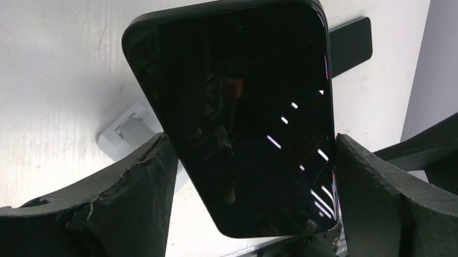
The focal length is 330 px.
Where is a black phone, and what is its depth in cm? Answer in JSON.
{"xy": [227, 57], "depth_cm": 10.8}
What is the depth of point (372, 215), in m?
0.10
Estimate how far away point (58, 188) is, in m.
0.29
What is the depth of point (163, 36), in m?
0.10
